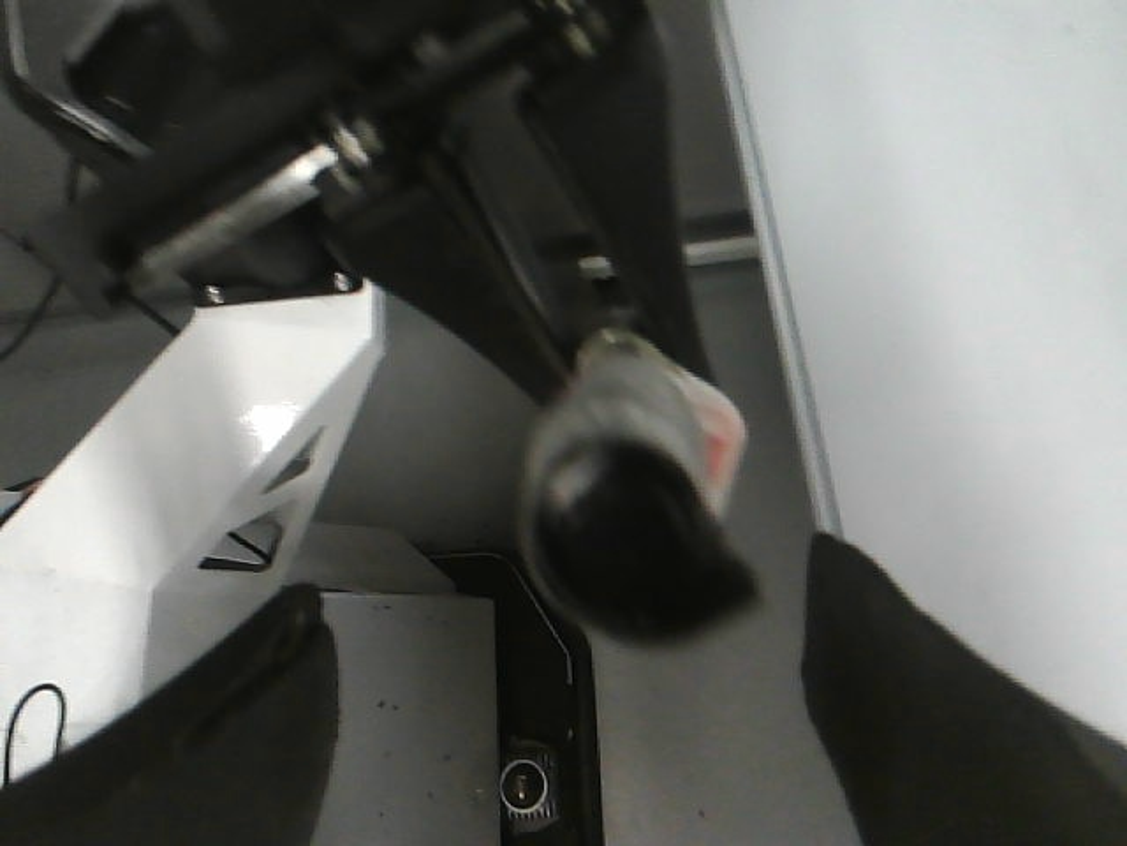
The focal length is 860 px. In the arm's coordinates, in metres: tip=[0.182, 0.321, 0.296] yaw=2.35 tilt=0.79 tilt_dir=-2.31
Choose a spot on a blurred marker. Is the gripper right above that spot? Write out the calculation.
Blurred marker: at (636, 485)
Where the gripper would land: (580, 640)
Offset right in the image ≈ 0.008 m
Offset up in the image ≈ 0.011 m
Image right, in the arm's axes = (cos(yaw), sin(yaw)) = (cos(2.35), sin(2.35)) = (-0.703, 0.711)
Image up, in the arm's axes = (-sin(yaw), cos(yaw)) = (-0.711, -0.703)
Move = offset right * image right + offset up * image up = 0.008 * (-0.703, 0.711) + 0.011 * (-0.711, -0.703) = (-0.013, -0.002) m
Goal = tip + move = (0.182, 0.321) + (-0.013, -0.002) = (0.169, 0.319) m
Length of the move = sqrt((-0.013)^2 + (-0.002)^2) = 0.013 m
Lined up (within 0.02 m)? 0.013 < 0.02, so yes
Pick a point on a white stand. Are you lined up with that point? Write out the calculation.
White stand: at (212, 441)
Where the gripper would land: (580, 640)
Offset right in the image ≈ -0.225 m
Offset up in the image ≈ 0.173 m
Image right, in the arm's axes = (cos(yaw), sin(yaw)) = (cos(2.35), sin(2.35)) = (-0.703, 0.711)
Image up, in the arm's axes = (-sin(yaw), cos(yaw)) = (-0.711, -0.703)
Move = offset right * image right + offset up * image up = -0.225 * (-0.703, 0.711) + 0.173 * (-0.711, -0.703) = (0.035, -0.282) m
Goal = tip + move = (0.182, 0.321) + (0.035, -0.282) = (0.217, 0.039) m
Length of the move = sqrt(0.035^2 + (-0.282)^2) = 0.284 m
Lined up (within 0.02 m)? 0.284 >= 0.02, so no
